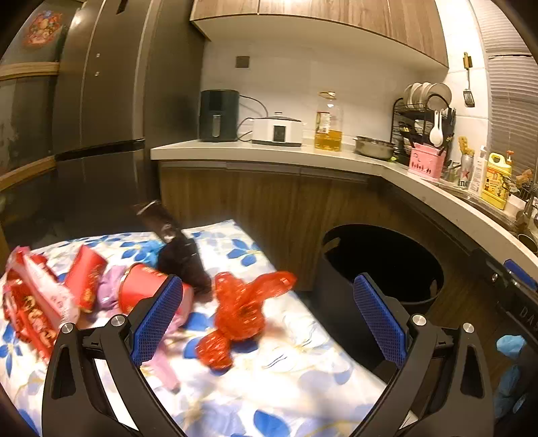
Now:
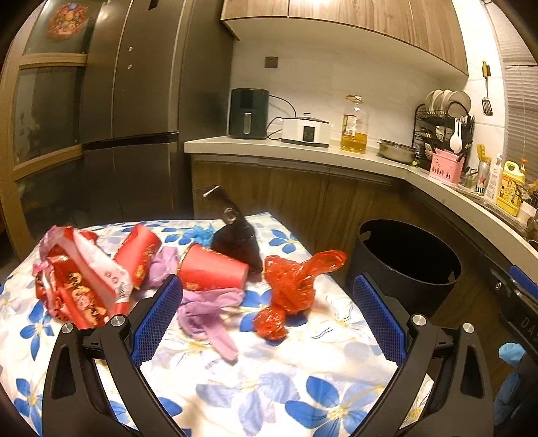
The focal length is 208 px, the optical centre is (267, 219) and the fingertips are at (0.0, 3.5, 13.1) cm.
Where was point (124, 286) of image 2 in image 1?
[66, 311]
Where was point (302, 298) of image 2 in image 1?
[245, 326]
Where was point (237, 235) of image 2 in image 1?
[177, 254]
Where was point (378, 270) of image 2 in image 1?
[342, 285]
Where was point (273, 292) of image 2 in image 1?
[216, 316]
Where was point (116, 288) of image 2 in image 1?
[60, 312]
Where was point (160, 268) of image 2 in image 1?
[107, 289]
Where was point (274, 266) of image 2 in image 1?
[223, 284]
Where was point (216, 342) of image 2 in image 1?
[158, 369]
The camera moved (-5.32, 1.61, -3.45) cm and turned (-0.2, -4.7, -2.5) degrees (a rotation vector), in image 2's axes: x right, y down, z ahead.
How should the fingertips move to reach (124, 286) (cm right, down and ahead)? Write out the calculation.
Same point in image 1: (66, 311)
Lens distortion: too large to triangulate
Depth ≈ 18.2 cm
Right of the camera ≈ -15.9 cm
Down from the camera ≈ 7.4 cm
From the fingertips = (right, down, depth) − fingertips = (-15.9, 7.4, 18.2) − (0.0, 3.5, 13.1) = (-15.9, 3.9, 5.1) cm
Would the fingertips close on that exact spot? no
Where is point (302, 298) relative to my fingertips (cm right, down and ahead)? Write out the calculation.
Same point in image 1: (245, 326)
Lens distortion: too large to triangulate
Depth ≈ 23.3 cm
Right of the camera ≈ 4.1 cm
Down from the camera ≈ 9.4 cm
From the fingertips = (right, down, depth) − fingertips = (4.1, 9.4, 23.3) − (0.0, 3.5, 13.1) = (4.1, 5.9, 10.2) cm
Would the fingertips close on that exact spot? no
